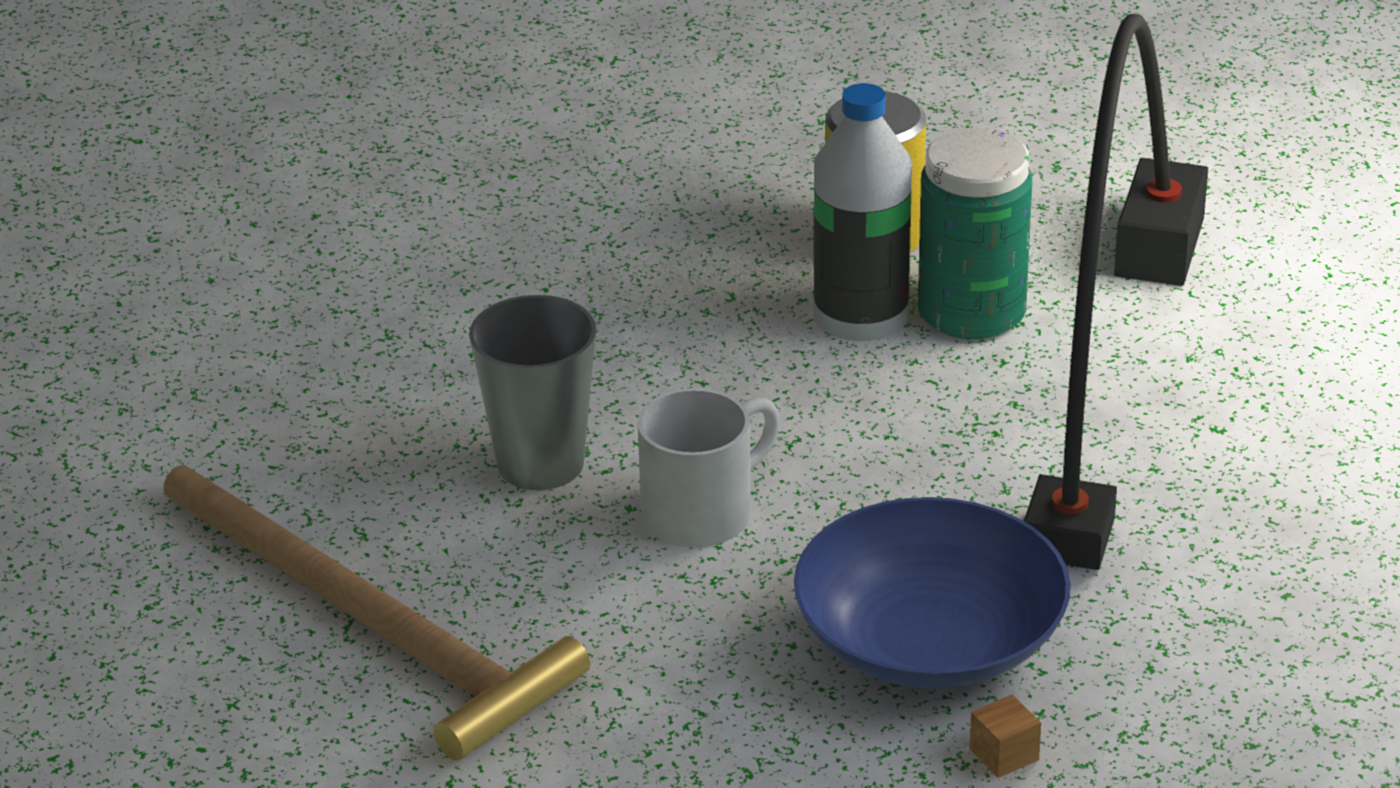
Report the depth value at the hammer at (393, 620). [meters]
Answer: Maybe 2.09 m.
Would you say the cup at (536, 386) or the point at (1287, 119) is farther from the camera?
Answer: That would be the point at (1287, 119).
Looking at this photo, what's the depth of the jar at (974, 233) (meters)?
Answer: Roughly 2.30 m.
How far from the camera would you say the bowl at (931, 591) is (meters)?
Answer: Roughly 2.13 m.
